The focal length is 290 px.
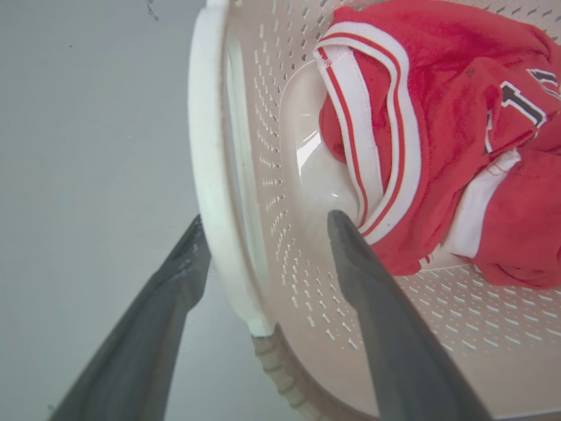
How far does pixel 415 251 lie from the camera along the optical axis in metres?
0.238

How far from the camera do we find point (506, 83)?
185 millimetres

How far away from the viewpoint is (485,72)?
0.185m

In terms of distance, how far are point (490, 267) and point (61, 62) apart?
480 mm

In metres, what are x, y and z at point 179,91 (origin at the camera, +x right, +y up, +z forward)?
(-0.103, 0.122, 0.287)

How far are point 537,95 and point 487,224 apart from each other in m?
0.095

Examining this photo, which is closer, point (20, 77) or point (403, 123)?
point (403, 123)

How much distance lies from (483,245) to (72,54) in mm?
456

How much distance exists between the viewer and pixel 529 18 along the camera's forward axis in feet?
0.681

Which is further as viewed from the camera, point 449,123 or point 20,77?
point 20,77

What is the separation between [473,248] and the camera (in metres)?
0.228

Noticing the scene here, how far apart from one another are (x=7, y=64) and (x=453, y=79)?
0.475 m

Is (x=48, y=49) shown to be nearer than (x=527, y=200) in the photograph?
No

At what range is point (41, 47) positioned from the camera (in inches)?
12.42

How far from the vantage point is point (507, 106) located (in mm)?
186

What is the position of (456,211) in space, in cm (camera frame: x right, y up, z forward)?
(13.9, -0.1, 22.6)

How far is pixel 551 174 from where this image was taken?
19.6 cm

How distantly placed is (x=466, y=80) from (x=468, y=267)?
157 millimetres

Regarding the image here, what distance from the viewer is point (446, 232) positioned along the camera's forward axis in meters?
0.236

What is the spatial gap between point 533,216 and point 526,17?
0.507 feet

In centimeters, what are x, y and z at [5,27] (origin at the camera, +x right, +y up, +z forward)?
(-33.3, 22.2, 31.7)
